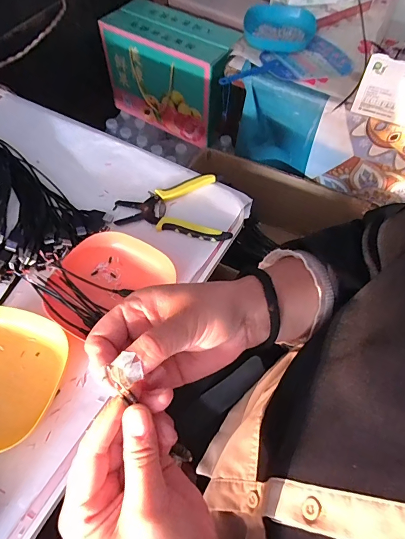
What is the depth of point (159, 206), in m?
0.508
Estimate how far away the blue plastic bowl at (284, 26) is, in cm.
71.3
